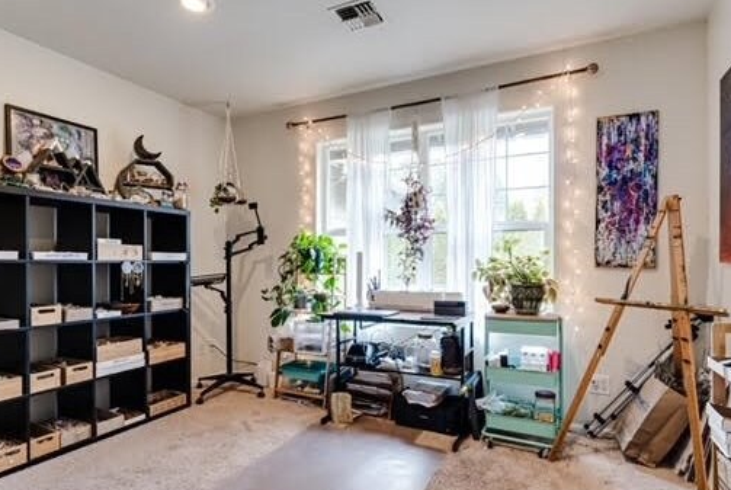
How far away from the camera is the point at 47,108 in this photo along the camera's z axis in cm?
293

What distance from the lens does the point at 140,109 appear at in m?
3.62

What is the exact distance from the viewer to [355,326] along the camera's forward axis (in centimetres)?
364

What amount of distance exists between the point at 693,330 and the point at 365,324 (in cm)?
217

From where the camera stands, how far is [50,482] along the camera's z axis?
86.7 inches

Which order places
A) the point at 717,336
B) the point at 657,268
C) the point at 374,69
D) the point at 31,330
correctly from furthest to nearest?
the point at 374,69 → the point at 657,268 → the point at 31,330 → the point at 717,336

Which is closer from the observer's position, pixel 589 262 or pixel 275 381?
pixel 589 262

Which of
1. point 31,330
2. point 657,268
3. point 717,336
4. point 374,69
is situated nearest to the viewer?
point 717,336

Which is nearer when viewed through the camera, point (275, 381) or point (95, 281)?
point (95, 281)

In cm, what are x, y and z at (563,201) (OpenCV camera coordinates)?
(136, -29, 315)

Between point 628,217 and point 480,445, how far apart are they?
1.75 m

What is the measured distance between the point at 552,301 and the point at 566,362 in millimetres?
462

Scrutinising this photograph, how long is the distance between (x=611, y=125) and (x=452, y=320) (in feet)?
5.39

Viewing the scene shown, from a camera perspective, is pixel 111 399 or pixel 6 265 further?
pixel 111 399

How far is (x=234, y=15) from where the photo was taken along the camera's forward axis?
8.62 feet

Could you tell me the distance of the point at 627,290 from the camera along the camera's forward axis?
250cm

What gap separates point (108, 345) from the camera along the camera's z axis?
289 centimetres

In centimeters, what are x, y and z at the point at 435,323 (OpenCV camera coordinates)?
(45, 51, 287)

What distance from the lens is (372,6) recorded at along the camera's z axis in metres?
2.60

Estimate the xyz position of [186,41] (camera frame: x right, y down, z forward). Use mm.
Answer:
(-1181, -1333, 2911)

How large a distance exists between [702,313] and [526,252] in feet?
4.07

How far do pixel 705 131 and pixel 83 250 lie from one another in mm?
3955

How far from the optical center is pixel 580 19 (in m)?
2.81
